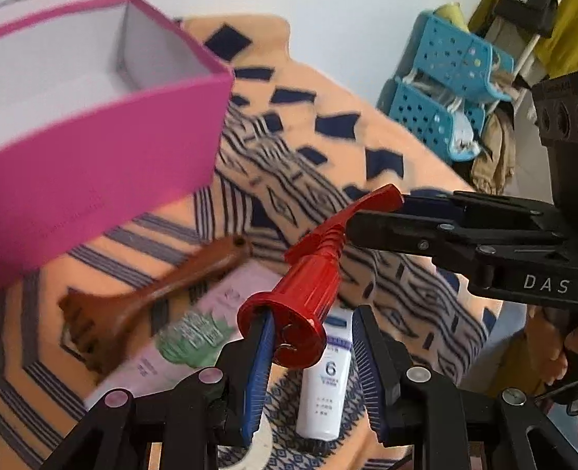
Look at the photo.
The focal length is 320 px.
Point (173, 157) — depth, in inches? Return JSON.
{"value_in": 8.2}
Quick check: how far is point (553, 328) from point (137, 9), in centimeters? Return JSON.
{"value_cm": 44.8}
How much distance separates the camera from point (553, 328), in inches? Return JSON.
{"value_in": 5.3}
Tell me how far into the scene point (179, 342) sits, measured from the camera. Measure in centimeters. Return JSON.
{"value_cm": 15.6}
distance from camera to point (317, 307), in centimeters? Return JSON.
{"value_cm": 11.6}
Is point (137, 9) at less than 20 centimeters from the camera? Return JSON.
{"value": false}
